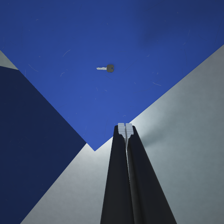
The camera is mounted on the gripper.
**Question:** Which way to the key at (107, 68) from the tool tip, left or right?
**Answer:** left

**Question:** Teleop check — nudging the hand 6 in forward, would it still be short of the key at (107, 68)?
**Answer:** Yes.

